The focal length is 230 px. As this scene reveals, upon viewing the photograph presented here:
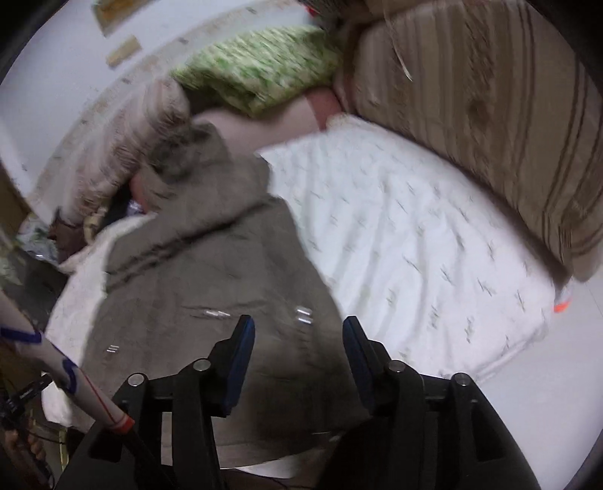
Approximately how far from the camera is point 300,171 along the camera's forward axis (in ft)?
1.623

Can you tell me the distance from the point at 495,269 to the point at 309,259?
0.246 meters

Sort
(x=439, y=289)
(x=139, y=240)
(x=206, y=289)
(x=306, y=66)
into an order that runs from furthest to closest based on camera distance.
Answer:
1. (x=306, y=66)
2. (x=139, y=240)
3. (x=206, y=289)
4. (x=439, y=289)

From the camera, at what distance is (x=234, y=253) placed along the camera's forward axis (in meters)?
0.323

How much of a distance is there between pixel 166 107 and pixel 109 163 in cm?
30.7

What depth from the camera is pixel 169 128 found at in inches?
23.57

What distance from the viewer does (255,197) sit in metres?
0.364

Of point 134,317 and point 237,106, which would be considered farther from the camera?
point 237,106

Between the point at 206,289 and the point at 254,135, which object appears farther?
the point at 254,135

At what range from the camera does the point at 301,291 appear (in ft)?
0.829

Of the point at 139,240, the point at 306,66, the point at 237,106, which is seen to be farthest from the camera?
the point at 237,106

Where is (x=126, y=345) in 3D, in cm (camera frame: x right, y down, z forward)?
(-27.1, 13.6, 27.4)

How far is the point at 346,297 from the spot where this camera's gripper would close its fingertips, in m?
0.134

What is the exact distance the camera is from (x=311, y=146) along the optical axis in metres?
0.581

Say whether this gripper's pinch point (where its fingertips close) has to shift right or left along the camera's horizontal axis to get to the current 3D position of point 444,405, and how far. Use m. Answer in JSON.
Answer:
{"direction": "right", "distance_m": 0.052}

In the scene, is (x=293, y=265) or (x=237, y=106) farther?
(x=237, y=106)

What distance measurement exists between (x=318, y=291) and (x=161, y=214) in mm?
350

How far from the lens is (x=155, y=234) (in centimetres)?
37.3

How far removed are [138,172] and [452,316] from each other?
3.175 feet

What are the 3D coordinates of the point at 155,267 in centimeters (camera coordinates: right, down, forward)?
(-27.5, 1.5, 38.5)

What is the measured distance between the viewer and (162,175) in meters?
0.575

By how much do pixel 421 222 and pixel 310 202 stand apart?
0.196 metres

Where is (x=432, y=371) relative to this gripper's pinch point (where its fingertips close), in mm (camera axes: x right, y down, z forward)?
(121, 65, 39)

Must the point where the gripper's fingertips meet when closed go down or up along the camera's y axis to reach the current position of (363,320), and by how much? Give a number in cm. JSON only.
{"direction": "down", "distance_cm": 2.6}

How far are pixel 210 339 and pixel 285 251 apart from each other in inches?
5.68

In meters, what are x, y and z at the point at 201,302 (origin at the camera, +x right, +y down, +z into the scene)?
(-0.127, 0.055, 0.283)

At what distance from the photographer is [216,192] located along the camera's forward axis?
14.62 inches
